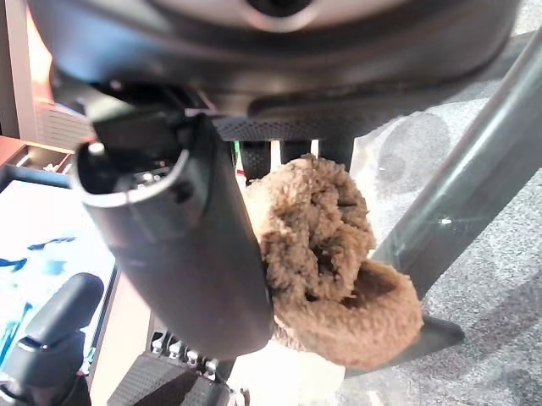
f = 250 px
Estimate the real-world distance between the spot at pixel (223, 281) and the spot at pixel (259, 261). Approximately 1.4 centimetres.
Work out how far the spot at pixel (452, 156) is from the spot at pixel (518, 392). Approximately 48.1 centimetres.
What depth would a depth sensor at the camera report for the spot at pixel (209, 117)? Approximately 6.1 centimetres.
